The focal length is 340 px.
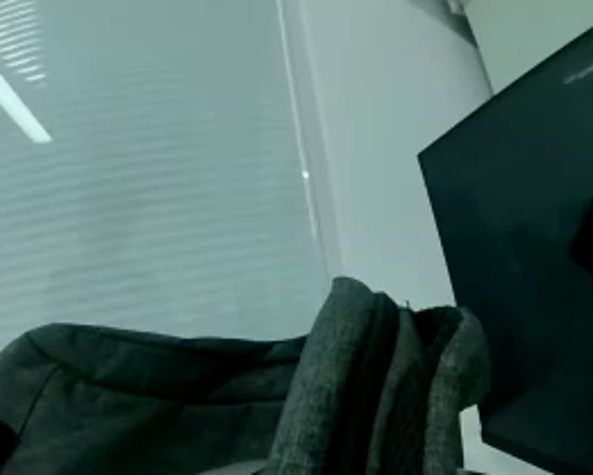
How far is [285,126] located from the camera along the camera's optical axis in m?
0.626

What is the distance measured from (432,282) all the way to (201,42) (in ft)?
2.064

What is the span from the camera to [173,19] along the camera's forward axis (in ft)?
2.066

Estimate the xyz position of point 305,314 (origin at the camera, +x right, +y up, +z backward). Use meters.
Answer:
(0.014, -0.128, -0.562)

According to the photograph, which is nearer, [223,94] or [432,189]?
[432,189]

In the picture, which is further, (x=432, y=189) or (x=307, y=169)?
(x=307, y=169)

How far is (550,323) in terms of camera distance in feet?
0.770

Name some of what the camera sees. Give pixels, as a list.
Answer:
- backpack [355, 405]

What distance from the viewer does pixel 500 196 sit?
0.899ft

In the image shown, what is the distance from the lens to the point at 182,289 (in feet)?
1.751

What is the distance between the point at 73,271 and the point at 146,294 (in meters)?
0.123

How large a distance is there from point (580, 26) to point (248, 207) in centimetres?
65.0

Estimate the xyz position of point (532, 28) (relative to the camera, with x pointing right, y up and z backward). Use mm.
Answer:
(428, 421, -530)

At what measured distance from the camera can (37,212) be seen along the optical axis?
0.509 meters

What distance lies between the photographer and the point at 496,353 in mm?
300

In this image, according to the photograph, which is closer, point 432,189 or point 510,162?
point 510,162

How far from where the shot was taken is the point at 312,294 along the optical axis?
573 millimetres

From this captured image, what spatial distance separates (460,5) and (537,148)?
2.311ft
